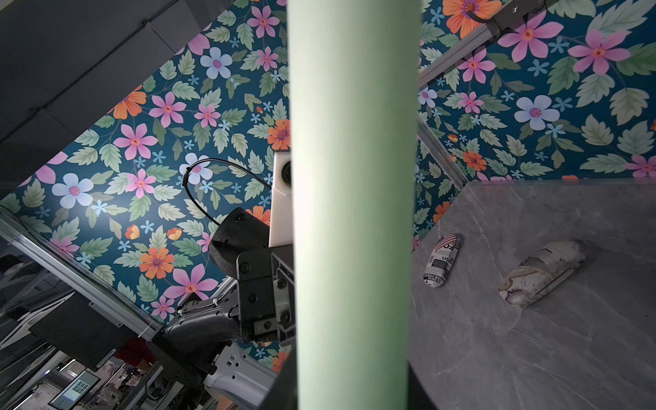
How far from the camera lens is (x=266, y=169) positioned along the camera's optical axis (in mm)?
748

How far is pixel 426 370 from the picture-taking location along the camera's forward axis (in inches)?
19.36

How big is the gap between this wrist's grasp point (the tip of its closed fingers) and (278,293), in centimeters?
7.0

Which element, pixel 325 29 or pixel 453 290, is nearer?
pixel 325 29

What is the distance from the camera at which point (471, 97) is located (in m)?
0.61

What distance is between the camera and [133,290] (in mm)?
669

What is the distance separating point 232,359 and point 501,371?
48.1 cm

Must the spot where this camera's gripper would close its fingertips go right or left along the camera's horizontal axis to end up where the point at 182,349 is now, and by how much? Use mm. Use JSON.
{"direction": "left", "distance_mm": 261}

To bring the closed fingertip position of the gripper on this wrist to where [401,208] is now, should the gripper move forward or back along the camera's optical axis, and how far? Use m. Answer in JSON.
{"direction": "back", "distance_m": 0.045}

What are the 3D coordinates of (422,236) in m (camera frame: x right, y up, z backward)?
(0.329, -0.133, -0.899)

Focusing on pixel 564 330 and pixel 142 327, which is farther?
pixel 142 327

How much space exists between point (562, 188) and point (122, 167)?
3.808ft

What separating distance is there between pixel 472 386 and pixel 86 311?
1070mm

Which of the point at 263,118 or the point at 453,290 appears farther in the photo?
the point at 263,118

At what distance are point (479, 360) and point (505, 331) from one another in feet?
0.23

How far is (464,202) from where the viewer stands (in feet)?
2.63

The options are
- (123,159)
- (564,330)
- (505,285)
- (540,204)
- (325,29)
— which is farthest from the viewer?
(123,159)

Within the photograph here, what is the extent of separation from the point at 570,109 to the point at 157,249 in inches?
42.61

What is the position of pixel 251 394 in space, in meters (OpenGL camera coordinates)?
(-0.158, -0.332, -0.419)

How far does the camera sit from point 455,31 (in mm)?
517

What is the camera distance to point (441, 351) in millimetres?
497

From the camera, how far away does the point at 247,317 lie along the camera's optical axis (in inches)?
6.79

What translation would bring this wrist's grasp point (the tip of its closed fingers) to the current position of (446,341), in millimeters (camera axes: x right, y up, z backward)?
(236, -240, -411)

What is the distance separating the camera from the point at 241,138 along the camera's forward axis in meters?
0.72

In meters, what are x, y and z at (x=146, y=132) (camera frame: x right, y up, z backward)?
(-0.551, 0.180, -0.656)

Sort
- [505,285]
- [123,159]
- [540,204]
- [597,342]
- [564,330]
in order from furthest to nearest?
1. [123,159]
2. [540,204]
3. [505,285]
4. [564,330]
5. [597,342]

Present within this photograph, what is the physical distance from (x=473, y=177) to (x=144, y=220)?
3.543 ft
